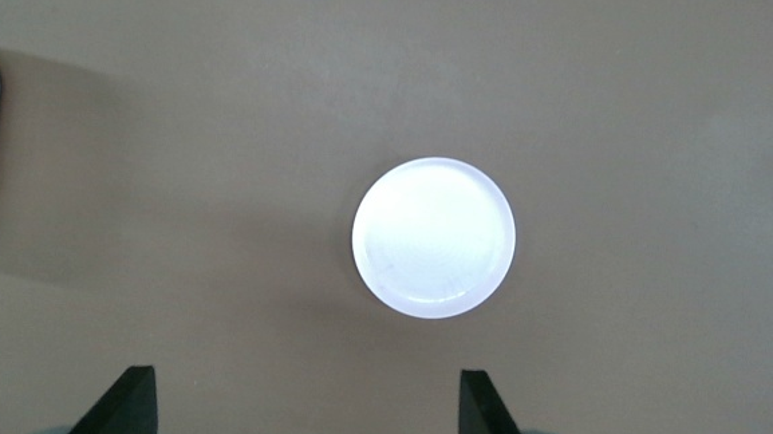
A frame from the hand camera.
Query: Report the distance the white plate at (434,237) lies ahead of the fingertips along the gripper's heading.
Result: Approximately 43.2 cm.
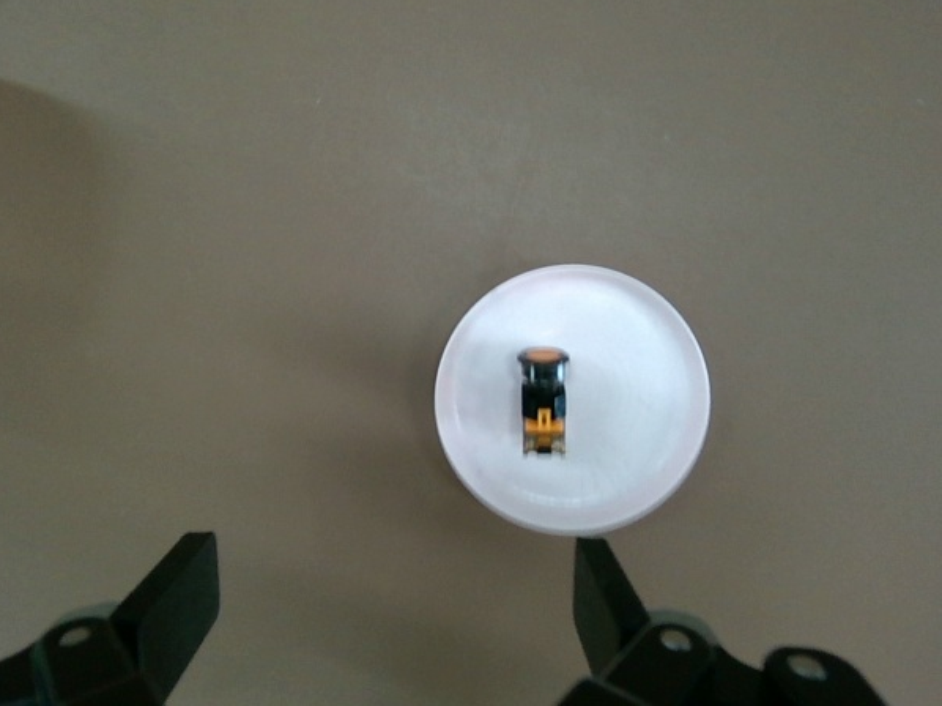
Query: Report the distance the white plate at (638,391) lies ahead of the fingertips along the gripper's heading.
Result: Approximately 25.7 cm.
